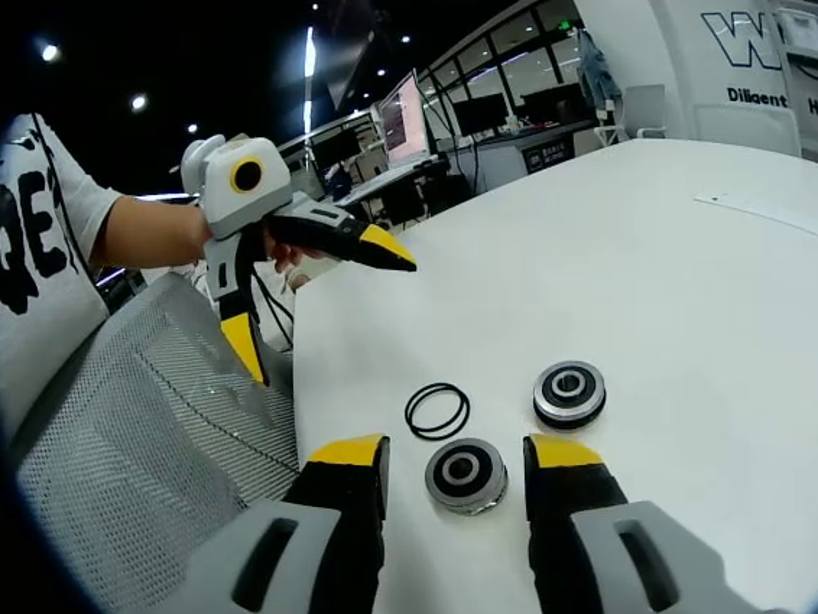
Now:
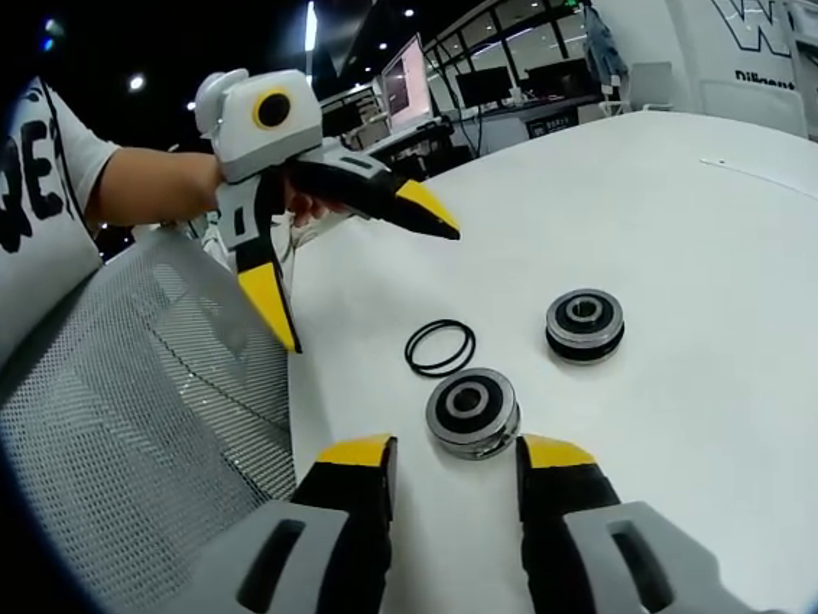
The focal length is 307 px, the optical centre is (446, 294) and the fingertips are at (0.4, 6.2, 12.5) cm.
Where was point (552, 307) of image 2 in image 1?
[539, 380]
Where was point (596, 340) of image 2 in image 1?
[579, 413]
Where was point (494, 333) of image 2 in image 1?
[487, 398]
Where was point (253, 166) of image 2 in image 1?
[234, 225]
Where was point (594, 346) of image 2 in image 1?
[577, 418]
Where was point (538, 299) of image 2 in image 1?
[528, 365]
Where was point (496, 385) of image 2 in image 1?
[486, 455]
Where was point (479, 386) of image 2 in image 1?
[471, 456]
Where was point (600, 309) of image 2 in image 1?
[583, 383]
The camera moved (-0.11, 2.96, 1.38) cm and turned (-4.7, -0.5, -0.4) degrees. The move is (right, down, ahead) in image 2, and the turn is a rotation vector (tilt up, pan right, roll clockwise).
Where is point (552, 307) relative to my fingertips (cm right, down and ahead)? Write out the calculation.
Same point in image 1: (539, 380)
Lens distortion: too large to triangulate
Depth ~ 16.3 cm
Right of the camera ~ 5.9 cm
Down from the camera ~ 0.7 cm
Offset = (right, down, depth) - fingertips = (5.9, 0.7, 16.3) - (0.4, 6.2, 12.5) = (5.5, -5.5, 3.8) cm
Between the fingers? no
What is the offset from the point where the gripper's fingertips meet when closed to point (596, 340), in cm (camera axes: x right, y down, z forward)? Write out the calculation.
Same point in image 1: (579, 413)
Lens distortion: too large to triangulate
Depth ~ 13.4 cm
Right of the camera ~ 7.2 cm
Down from the camera ~ 2.2 cm
Offset = (right, down, depth) - fingertips = (7.2, 2.2, 13.4) - (0.4, 6.2, 12.5) = (6.8, -4.0, 0.9) cm
Between the fingers? no
